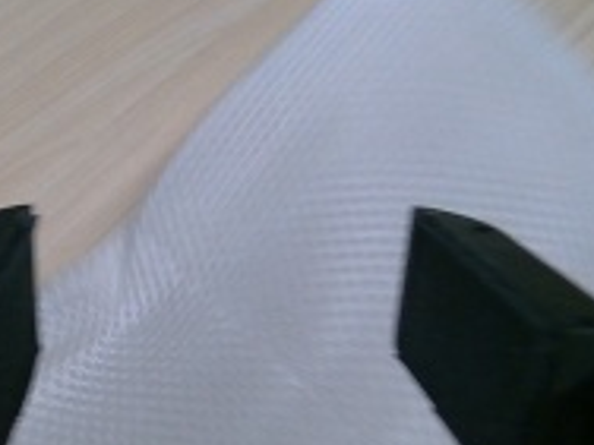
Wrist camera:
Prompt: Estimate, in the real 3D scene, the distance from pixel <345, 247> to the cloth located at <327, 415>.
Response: 6.1 centimeters

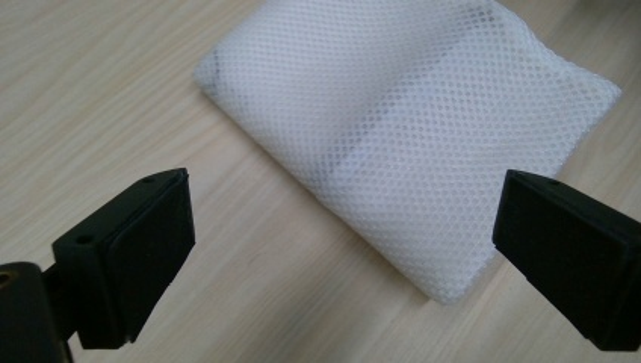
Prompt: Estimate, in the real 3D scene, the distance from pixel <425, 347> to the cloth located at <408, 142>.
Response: 10.7 centimeters

